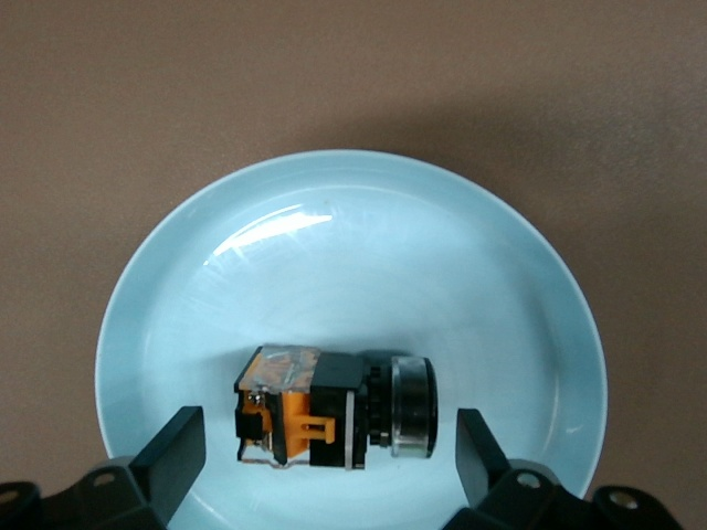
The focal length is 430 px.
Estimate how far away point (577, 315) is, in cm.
14.5
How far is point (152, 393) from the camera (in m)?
0.17
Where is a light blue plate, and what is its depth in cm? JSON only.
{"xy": [343, 251], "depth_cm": 15.8}
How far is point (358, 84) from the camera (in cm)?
15.3
